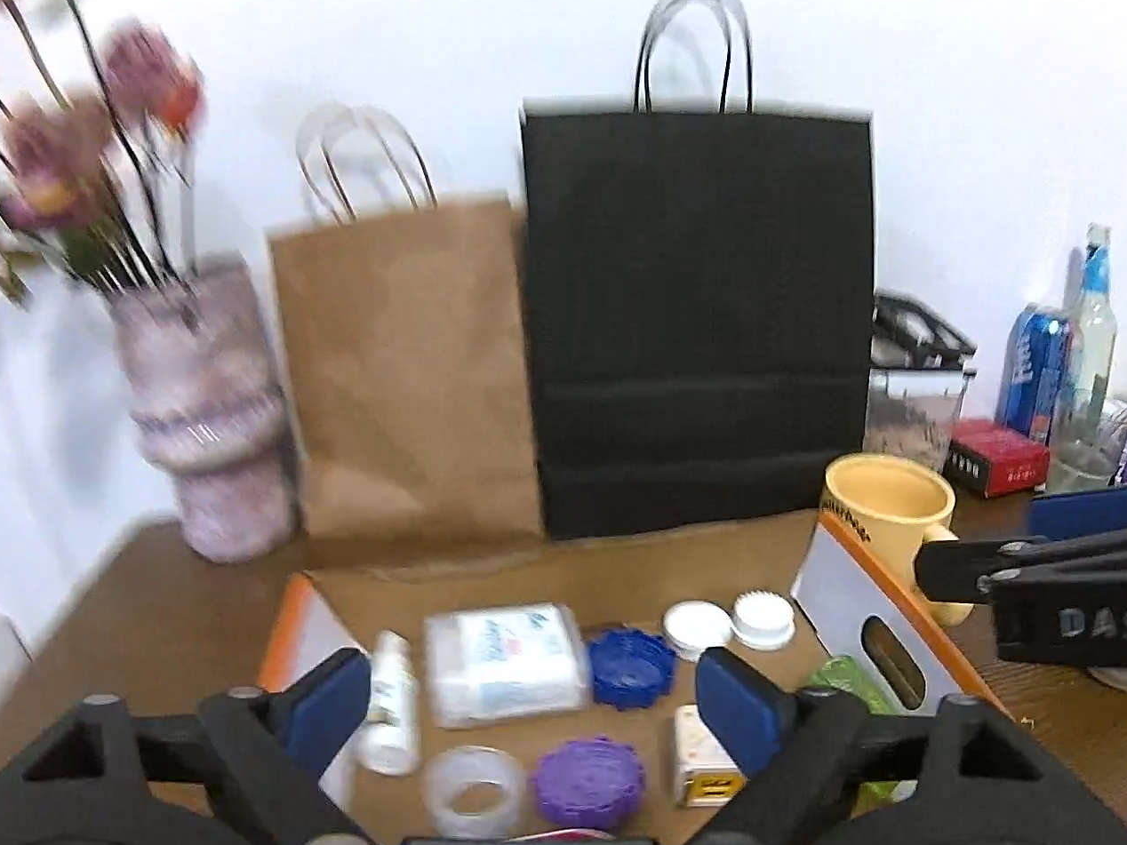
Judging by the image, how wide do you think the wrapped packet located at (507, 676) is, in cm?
8.5 cm

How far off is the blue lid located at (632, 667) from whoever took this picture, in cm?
36.0 cm

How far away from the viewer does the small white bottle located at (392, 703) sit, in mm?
337 mm

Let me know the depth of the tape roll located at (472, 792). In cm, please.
30.1 cm

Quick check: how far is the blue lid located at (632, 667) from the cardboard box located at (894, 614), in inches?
5.9 in

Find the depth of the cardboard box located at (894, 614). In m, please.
0.321 m

